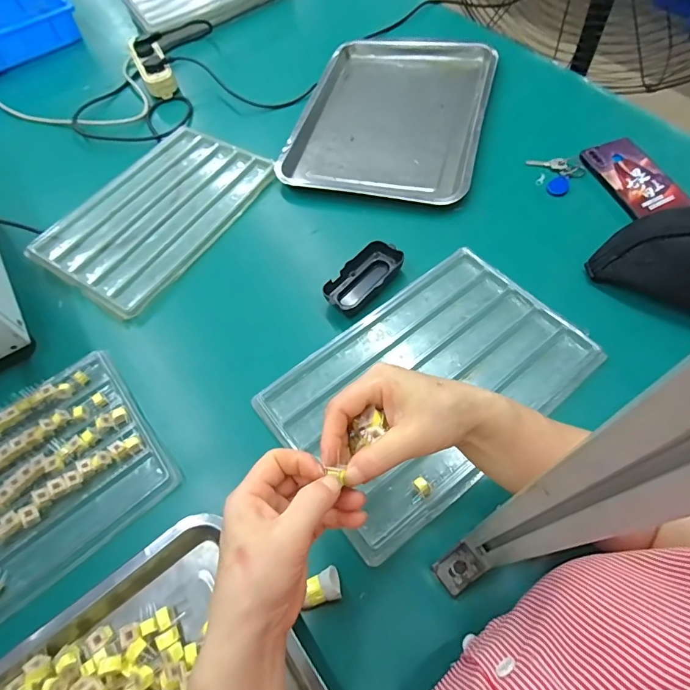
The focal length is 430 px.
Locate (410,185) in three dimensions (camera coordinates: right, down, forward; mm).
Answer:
(97, -235, 626)

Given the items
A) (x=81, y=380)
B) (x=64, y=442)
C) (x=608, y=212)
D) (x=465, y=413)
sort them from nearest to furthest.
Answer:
(x=465, y=413), (x=64, y=442), (x=81, y=380), (x=608, y=212)

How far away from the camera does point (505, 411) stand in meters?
0.29

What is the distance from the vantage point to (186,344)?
1.969ft

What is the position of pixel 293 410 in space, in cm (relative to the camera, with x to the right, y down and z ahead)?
(-5.5, 7.0, 45.7)

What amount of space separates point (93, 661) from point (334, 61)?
2.934ft

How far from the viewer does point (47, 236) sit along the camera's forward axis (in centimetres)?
60.6

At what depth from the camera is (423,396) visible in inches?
10.96

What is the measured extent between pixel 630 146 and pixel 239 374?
645mm

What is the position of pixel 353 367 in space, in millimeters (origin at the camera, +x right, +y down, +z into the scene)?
(10, 25, 479)

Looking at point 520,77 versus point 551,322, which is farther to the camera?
point 520,77

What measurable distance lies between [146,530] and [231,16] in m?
1.00

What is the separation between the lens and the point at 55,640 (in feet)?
1.16

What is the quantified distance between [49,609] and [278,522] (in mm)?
410

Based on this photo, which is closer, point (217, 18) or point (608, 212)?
point (608, 212)

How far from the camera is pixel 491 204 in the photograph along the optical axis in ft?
1.92

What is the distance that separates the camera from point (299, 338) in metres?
0.70

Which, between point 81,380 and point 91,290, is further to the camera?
point 91,290

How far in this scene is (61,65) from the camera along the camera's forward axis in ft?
2.86

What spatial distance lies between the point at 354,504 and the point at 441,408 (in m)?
0.09

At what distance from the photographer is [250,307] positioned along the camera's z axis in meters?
0.66

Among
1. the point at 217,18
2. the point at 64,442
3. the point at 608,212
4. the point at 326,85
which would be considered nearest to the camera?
the point at 64,442

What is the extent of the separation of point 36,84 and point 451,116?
2.687ft
